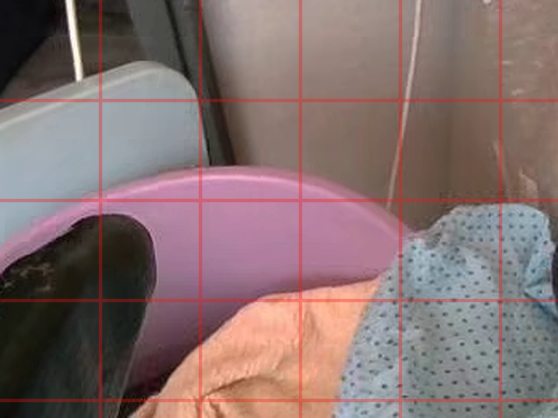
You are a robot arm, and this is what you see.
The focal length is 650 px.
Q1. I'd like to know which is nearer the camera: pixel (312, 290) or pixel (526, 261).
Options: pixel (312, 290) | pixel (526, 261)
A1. pixel (526, 261)

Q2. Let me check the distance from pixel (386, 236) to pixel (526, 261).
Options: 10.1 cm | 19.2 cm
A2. 10.1 cm

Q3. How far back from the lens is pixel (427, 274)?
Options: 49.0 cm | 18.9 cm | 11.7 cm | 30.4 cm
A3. 30.4 cm

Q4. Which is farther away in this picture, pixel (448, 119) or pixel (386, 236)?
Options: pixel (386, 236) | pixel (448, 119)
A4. pixel (448, 119)

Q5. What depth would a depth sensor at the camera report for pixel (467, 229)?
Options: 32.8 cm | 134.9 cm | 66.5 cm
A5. 32.8 cm

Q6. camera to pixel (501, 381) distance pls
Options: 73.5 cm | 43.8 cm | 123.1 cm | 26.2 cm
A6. 26.2 cm

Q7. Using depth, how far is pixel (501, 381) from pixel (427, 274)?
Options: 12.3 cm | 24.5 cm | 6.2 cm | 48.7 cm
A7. 6.2 cm

